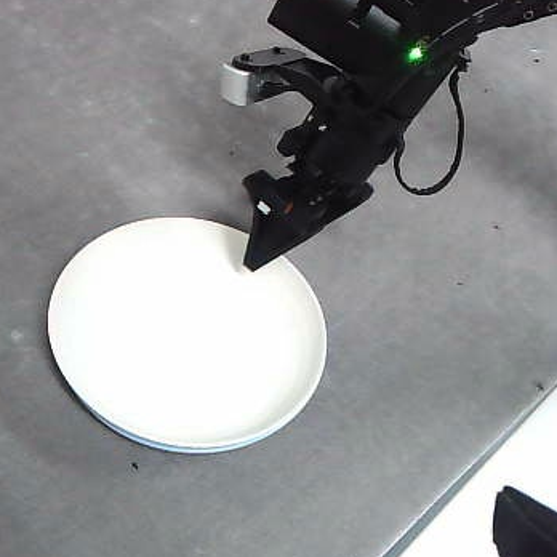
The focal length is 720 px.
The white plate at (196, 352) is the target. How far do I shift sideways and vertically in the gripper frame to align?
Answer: 0.025 m to the left / 0.128 m down
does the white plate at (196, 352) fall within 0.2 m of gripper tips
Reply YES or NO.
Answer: NO
